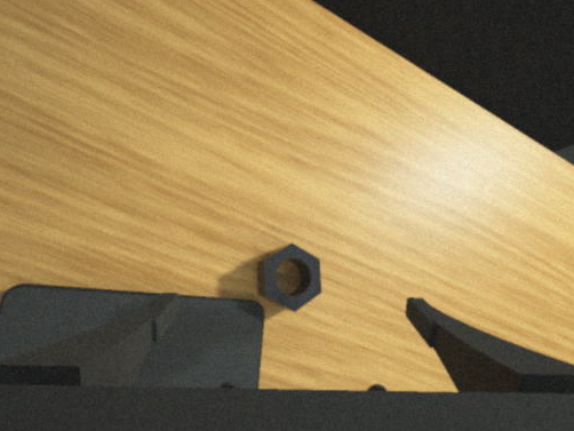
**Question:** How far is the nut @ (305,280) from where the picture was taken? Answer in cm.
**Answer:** I'd estimate 24.5 cm.

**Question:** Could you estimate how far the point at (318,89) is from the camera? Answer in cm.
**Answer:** Roughly 29.0 cm from the viewpoint.

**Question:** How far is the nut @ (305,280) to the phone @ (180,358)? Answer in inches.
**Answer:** Around 3.6 in, point to point.

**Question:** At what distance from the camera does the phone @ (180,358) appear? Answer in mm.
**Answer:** Close to 215 mm.

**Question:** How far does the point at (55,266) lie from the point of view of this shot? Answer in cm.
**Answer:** Its depth is about 21.0 cm.

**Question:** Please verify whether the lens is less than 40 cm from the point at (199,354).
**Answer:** yes

